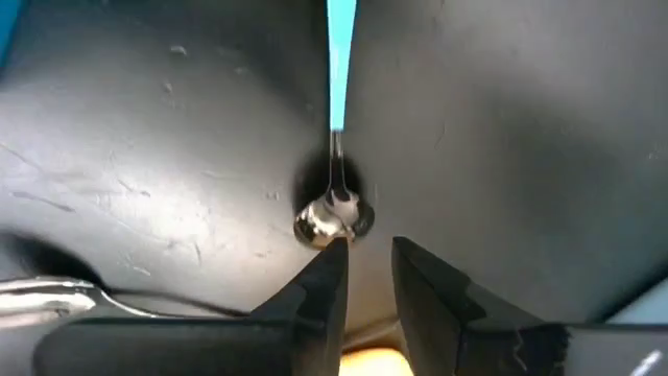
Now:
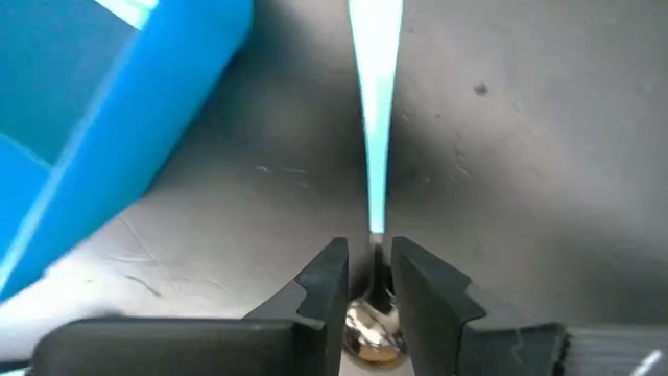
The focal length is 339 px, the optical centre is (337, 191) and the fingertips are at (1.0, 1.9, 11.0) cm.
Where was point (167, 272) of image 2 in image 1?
[69, 185]
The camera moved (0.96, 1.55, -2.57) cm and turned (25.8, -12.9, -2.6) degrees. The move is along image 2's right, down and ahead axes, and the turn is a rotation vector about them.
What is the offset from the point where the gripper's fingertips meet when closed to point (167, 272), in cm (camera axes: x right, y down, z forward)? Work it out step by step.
Match in image 1: (69, 185)
Lens distortion: small
With the camera's turn undone = (69, 185) rotated by (-25.8, 12.9, 2.6) degrees = (157, 327)
Disparity in y = 327 − 272 = 55 px
Pixels from centre = 327 − 191 = 136 px
Depth = (focal length × move down − pixels from centre × move ahead) / disparity = (339 × 1.55 − 136 × (-2.57)) / 55 = (525.45 − (-349.52)) / 55 = 874.97 / 55 = 15.9 cm
Right of the camera = (x − centre x) × depth / focal length = (167 − 337) × 15.9 / 339 = -8.0 cm
Down from the camera = (y − centre y) × depth / focal length = (272 − 191) × 15.9 / 339 = 3.8 cm
Offset = (right, down, depth) − fingertips = (-8.0, 3.8, 15.9) − (1.0, 1.9, 11.0) = (-9.0, 1.9, 4.9) cm
If I closed now, would that point be between the fingertips? no
